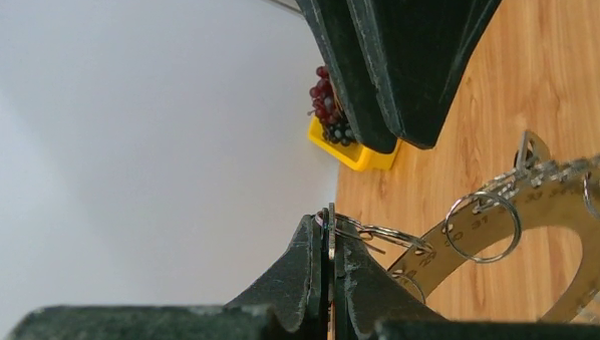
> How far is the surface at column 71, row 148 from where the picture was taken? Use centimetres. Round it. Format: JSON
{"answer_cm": 68}
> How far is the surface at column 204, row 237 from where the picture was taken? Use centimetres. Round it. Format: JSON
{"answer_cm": 73}
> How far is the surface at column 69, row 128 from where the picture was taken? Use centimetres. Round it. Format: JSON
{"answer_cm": 69}
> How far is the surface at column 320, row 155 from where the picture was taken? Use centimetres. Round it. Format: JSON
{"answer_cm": 86}
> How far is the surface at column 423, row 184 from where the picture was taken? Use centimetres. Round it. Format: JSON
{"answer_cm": 58}
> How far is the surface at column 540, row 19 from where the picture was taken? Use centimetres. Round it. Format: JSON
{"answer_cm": 47}
